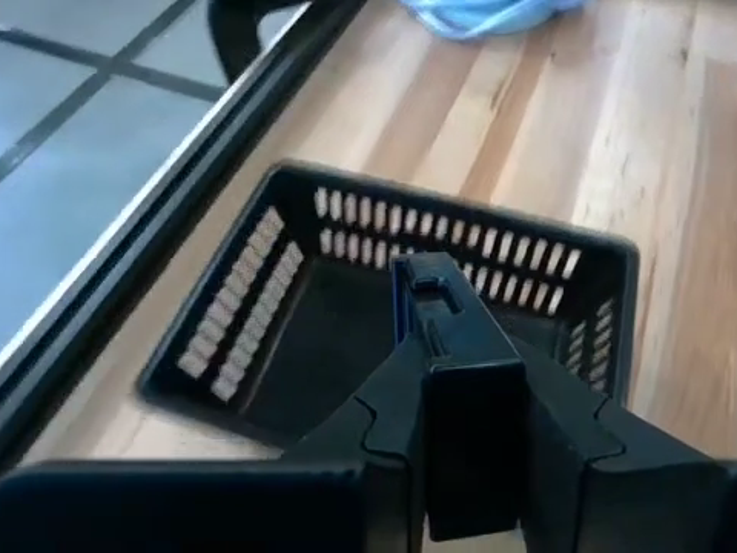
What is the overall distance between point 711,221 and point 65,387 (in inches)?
12.80

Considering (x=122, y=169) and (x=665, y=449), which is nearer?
(x=665, y=449)

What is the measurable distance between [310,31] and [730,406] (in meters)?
0.324

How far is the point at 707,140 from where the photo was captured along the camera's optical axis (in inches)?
10.84

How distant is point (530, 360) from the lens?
8.9cm

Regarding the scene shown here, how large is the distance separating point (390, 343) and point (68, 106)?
1.962 m

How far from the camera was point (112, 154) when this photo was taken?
1637 mm

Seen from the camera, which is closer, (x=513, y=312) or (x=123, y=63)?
(x=513, y=312)

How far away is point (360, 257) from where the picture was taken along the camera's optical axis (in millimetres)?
244

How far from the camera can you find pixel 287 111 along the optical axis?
12.70 inches

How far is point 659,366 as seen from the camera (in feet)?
0.686

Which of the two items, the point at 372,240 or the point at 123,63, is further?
the point at 123,63

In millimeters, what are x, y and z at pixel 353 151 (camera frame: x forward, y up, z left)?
(298, 74, 8)

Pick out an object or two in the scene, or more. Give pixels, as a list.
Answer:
- black mesh tray [257, 307]

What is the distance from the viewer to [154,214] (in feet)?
0.880

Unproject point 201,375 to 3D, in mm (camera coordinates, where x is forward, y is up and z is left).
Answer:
(196, -38, 63)

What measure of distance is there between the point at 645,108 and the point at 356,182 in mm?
207

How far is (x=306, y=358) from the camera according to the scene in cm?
22.7
